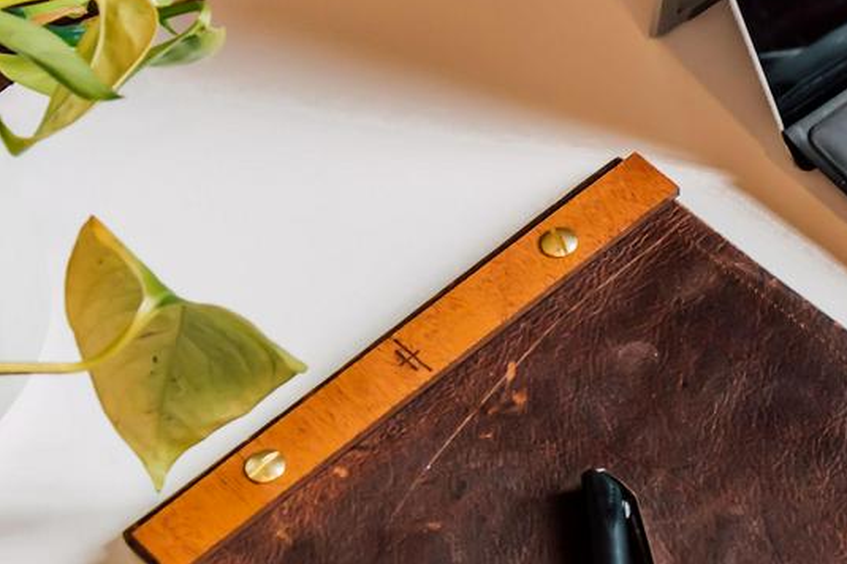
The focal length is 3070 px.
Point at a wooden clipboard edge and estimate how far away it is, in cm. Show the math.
Location: (396, 366)
Opposite edges: (149, 561), (653, 168)
Span in the image = √((653 - 149)² + (561 - 168)²) = 639 px
Actual span ≈ 19.7 cm
Distance from the camera = focal length · actual span / span in the image = 3070 · 19.7 / 639 = 94.6 cm
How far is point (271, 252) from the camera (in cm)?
99.1
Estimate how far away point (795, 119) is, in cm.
99.7
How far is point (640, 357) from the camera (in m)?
0.949
